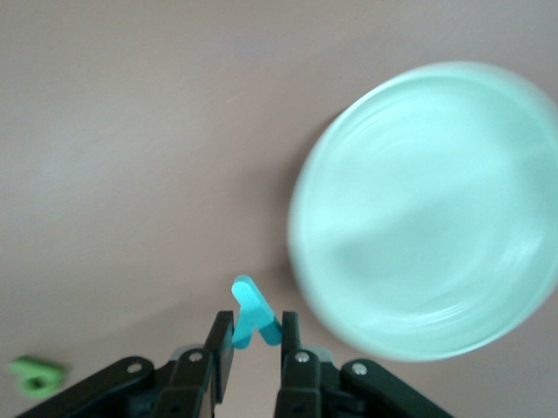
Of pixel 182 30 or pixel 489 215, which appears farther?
pixel 489 215

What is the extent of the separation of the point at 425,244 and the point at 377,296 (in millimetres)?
52

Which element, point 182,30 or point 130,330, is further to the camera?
point 130,330

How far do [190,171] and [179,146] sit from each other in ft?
0.059

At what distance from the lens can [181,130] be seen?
0.223 m

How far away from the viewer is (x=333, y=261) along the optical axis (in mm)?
234

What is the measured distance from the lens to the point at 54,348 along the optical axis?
0.786ft

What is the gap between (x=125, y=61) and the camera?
21.3cm

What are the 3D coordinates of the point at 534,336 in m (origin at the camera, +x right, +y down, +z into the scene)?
(0.205, 0.103, 0.271)

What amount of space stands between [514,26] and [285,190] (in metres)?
0.194

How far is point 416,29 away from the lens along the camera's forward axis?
0.225 meters

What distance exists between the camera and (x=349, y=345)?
0.851 feet

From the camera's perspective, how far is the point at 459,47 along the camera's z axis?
22.9 cm

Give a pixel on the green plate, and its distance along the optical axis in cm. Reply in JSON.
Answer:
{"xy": [427, 209], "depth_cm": 24.1}

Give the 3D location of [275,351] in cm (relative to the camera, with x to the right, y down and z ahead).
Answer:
(-0.4, 10.7, 25.5)

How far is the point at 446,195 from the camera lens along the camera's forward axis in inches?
9.48

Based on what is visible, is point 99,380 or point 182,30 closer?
point 99,380

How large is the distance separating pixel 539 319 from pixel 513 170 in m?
0.127
